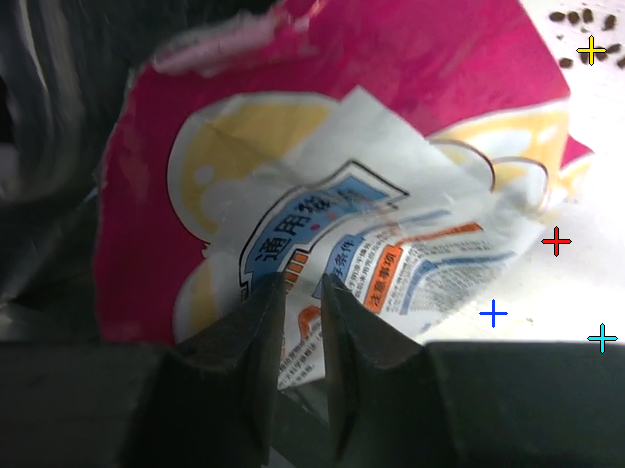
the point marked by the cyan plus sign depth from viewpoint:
29.1 centimetres
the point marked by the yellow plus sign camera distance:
28.3 centimetres
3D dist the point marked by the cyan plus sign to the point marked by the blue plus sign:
7.8 centimetres
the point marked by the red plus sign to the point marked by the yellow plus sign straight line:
14.5 centimetres
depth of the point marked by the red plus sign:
30.1 centimetres
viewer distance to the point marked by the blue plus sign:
32.5 centimetres
